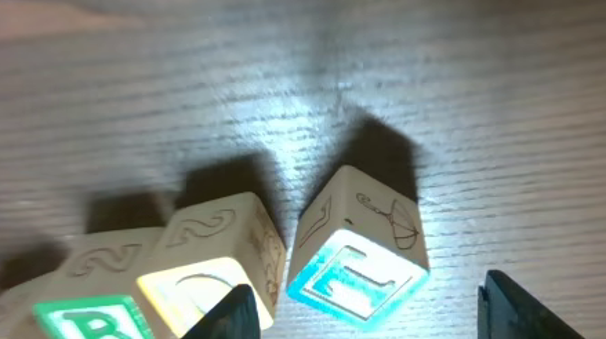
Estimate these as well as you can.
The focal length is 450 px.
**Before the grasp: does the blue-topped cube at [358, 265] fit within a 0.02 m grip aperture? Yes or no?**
No

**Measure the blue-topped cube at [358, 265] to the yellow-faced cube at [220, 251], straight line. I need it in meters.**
0.038 m

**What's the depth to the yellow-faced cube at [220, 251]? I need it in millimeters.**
122 mm

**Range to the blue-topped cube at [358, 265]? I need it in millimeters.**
120 mm

